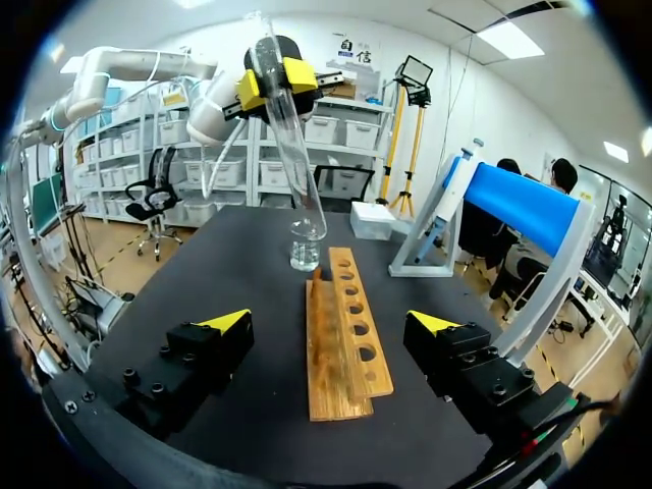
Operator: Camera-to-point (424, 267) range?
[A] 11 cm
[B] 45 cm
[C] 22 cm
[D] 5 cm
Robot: B
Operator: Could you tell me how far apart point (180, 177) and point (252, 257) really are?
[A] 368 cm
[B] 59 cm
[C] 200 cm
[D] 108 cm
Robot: C
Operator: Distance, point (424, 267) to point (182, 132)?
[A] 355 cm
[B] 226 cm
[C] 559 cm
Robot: B
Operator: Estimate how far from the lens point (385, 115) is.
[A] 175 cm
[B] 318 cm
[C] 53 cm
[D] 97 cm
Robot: A
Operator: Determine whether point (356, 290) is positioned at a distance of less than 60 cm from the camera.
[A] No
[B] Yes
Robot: B
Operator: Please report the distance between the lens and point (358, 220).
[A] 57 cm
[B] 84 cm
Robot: A
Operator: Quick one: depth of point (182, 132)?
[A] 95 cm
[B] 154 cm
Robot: B
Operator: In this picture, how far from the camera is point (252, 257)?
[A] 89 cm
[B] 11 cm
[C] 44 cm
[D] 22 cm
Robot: C
